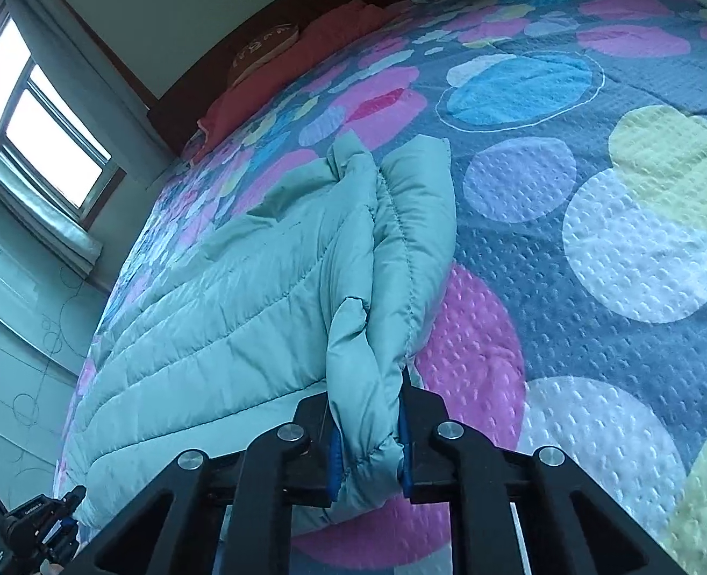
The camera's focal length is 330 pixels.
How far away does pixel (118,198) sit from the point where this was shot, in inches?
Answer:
That's 66.1 in.
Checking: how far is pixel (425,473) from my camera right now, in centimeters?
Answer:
I'd estimate 6.5 cm.
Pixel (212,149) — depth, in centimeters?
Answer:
About 112.5 cm.
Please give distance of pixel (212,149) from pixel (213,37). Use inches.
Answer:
29.4 in
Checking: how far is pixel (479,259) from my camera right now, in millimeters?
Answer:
It's about 163 mm away.
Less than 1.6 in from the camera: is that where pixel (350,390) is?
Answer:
Nope
